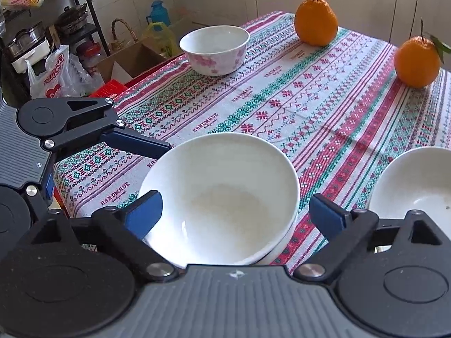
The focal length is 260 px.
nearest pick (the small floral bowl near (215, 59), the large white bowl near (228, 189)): the large white bowl
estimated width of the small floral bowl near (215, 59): 3.4 inches
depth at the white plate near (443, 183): 7.9 inches
